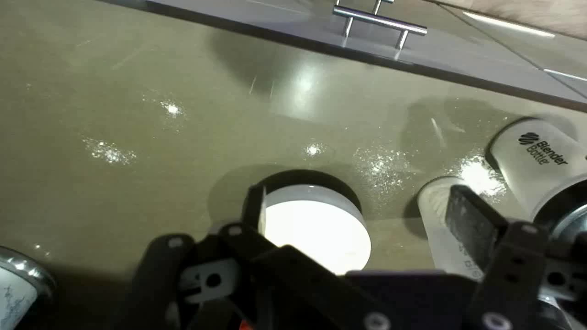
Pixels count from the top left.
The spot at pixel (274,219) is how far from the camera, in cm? I'd estimate 39.2 centimeters.
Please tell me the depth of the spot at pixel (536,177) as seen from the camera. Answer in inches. Roughly 12.4 inches.
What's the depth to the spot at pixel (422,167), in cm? Estimated at 42.3 centimeters.
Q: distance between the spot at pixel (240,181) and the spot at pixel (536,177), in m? They're about 0.328 meters apart.
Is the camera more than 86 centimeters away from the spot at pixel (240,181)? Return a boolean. False
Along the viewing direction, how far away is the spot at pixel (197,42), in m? Roughly 0.346 meters.
